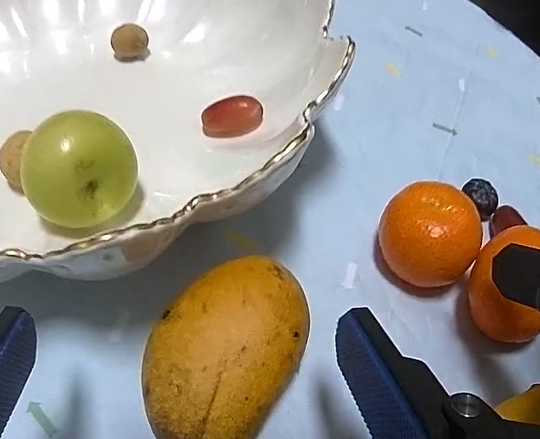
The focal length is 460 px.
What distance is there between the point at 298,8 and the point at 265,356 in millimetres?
177

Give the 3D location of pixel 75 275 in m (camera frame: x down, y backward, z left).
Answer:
(0.018, -0.133, 0.060)

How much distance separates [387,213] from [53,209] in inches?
5.24

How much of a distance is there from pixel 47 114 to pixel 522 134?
11.35 inches

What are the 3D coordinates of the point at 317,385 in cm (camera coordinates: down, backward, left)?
(6.1, -16.2, -1.9)

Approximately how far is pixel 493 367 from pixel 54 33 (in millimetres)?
324

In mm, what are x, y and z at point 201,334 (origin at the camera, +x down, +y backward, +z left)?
(36, -139, 21)

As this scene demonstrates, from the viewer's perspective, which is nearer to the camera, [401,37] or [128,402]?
[128,402]

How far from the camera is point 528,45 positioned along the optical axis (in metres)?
0.64

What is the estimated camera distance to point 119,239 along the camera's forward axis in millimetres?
112

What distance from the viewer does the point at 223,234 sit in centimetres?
20.0

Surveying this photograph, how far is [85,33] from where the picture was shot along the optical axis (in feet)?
0.91

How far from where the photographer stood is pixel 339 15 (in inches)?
12.90

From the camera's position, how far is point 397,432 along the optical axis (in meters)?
0.09

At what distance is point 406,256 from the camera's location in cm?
17.6

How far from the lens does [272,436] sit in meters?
0.15

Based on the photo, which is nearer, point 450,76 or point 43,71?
point 43,71

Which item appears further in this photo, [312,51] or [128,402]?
[312,51]

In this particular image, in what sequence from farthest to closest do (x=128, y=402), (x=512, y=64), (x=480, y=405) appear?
(x=512, y=64), (x=128, y=402), (x=480, y=405)

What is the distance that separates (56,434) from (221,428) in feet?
0.20

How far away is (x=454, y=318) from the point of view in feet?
0.60

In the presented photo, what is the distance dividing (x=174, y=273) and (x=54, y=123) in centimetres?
7.7

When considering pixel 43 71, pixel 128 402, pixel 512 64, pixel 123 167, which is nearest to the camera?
pixel 128 402
